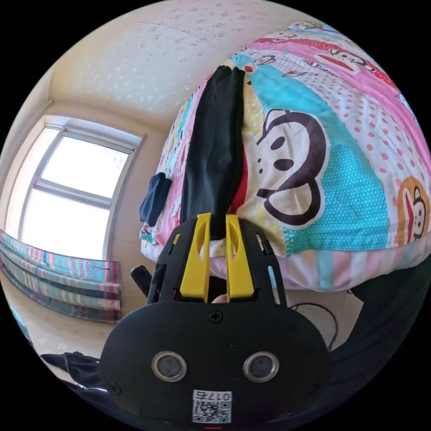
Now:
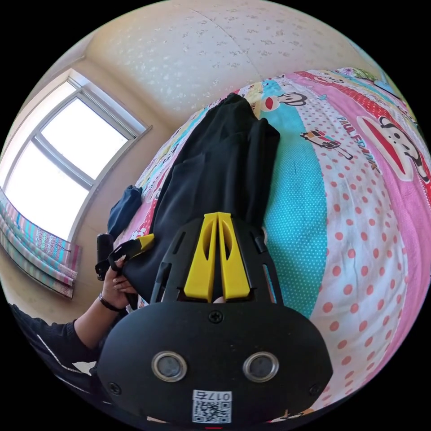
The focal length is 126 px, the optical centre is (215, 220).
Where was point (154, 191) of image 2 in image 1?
[181, 165]
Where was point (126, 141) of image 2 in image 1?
[127, 155]
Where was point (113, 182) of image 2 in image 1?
[130, 193]
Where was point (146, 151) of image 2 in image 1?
[150, 156]
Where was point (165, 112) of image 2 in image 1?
[153, 117]
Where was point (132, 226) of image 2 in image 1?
[170, 200]
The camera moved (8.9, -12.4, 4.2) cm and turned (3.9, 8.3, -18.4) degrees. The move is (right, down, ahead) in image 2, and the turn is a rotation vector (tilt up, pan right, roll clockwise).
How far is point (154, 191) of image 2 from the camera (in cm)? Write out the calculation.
Same point in image 1: (181, 165)
Lens distortion: too large to triangulate
Depth by eye ≈ 41.8 cm
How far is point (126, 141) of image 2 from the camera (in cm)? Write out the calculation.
Same point in image 1: (127, 155)
Lens distortion: too large to triangulate
Depth by eye ≈ 110.0 cm
